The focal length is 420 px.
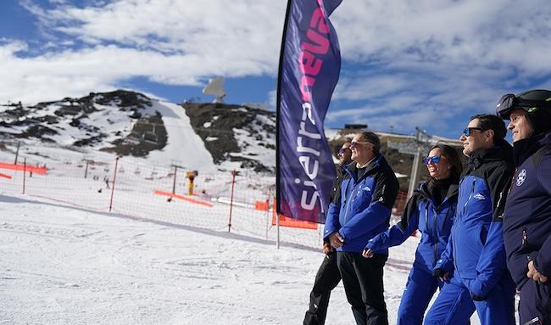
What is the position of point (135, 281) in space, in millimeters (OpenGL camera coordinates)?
(-1569, -1327, -4699)

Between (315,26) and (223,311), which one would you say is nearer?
(223,311)

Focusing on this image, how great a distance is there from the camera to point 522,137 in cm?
213

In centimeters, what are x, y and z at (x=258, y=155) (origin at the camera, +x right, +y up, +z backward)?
(-244, 100, -6197)

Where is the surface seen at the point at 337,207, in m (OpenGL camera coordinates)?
(0.52, -0.38, -3.52)

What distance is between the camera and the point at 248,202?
21.9 meters

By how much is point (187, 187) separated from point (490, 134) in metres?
25.7

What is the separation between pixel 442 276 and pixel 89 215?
8.32 m

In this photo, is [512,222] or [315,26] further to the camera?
[315,26]

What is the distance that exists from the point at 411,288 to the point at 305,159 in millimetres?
3622

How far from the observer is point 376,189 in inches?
125

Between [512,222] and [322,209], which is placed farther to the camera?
[322,209]

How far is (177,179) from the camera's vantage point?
33.0 metres

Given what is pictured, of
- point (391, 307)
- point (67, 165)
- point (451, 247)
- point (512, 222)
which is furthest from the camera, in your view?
point (67, 165)

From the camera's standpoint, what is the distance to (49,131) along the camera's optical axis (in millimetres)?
60688

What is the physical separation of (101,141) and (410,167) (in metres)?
43.7

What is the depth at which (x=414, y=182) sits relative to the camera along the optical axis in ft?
88.8

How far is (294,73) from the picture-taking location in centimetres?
658

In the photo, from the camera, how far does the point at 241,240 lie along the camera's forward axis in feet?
26.7

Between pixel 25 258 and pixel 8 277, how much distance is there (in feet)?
3.33

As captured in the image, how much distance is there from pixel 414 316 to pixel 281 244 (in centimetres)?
537

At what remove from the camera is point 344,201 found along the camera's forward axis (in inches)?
135

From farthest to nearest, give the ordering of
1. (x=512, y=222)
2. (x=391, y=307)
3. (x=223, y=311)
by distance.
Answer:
(x=391, y=307), (x=223, y=311), (x=512, y=222)
